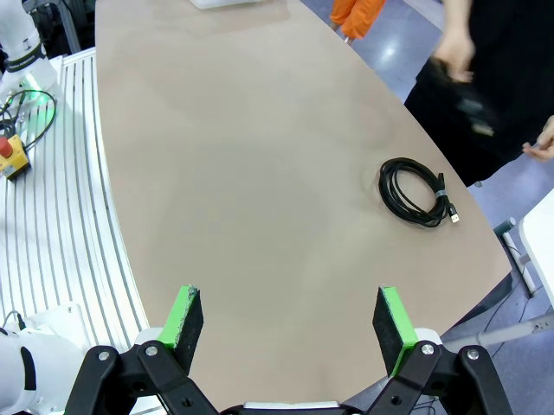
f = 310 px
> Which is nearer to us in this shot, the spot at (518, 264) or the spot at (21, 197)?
the spot at (21, 197)
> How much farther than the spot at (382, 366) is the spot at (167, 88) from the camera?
172 millimetres
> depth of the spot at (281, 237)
439 millimetres
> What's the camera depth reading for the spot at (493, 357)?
1235 millimetres
